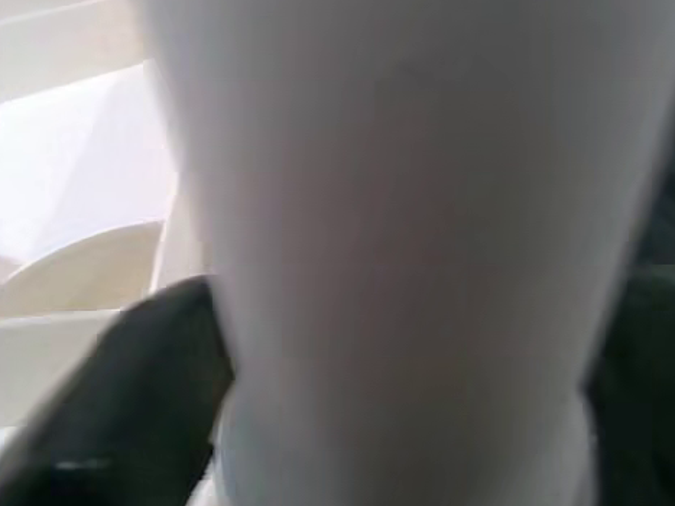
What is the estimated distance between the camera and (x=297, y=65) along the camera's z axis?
0.162ft

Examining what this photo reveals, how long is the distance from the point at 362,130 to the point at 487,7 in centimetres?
1.4

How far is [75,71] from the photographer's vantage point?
28.9 cm

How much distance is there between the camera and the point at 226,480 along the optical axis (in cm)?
7.7

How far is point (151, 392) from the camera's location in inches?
2.61

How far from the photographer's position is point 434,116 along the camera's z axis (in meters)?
0.047

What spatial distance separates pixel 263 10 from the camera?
4.8 centimetres

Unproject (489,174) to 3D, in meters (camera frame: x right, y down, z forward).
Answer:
(0.013, -0.007, 0.048)

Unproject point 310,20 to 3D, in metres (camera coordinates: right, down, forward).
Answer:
(-0.002, -0.019, 0.048)

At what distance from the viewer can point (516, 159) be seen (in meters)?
0.048

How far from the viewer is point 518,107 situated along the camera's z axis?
46 millimetres

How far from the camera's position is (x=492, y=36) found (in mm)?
44

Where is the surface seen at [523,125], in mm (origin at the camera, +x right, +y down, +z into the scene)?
(15, -10, 47)
